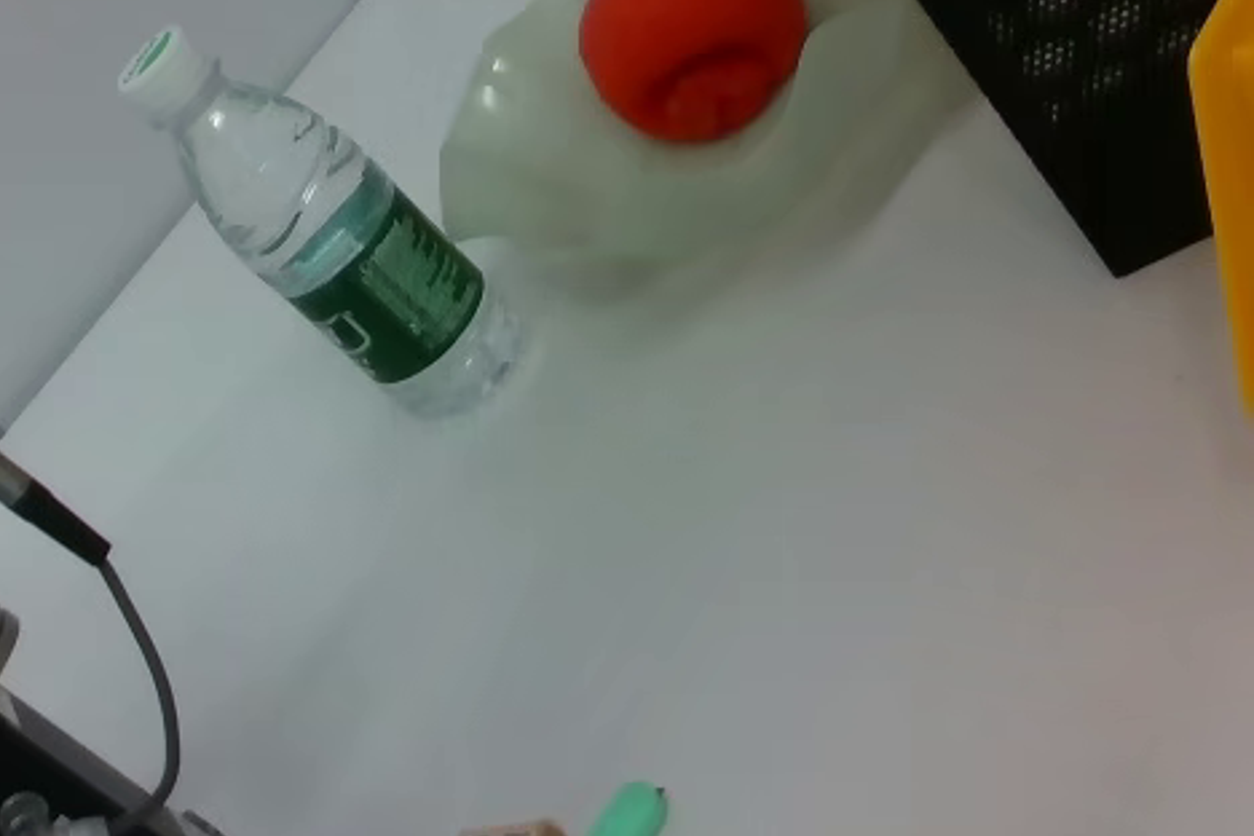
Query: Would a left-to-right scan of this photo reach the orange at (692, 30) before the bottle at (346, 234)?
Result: no
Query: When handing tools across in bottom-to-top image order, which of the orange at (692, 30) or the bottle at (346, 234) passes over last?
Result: the orange
